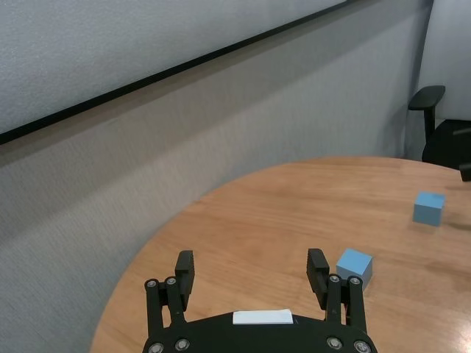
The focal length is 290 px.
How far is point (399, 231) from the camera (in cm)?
38.2
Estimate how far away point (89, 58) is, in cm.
37.8
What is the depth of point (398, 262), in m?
0.343
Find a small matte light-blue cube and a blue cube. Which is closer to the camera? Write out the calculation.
Small matte light-blue cube: at (354, 262), depth ≈ 32.3 cm
Blue cube: at (429, 204), depth ≈ 36.9 cm
Comparison: 32.3 < 36.9
Closer to the camera: small matte light-blue cube
